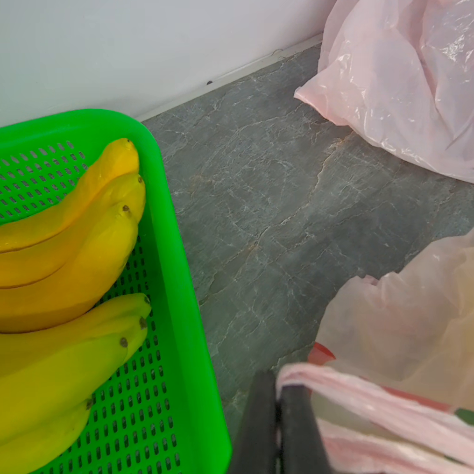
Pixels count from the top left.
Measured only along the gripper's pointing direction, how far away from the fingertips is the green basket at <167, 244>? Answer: 11.3 centimeters
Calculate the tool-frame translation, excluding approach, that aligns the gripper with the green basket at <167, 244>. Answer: 6.6 centimeters to the left and 2.5 centimeters down
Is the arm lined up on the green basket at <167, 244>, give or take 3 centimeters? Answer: No
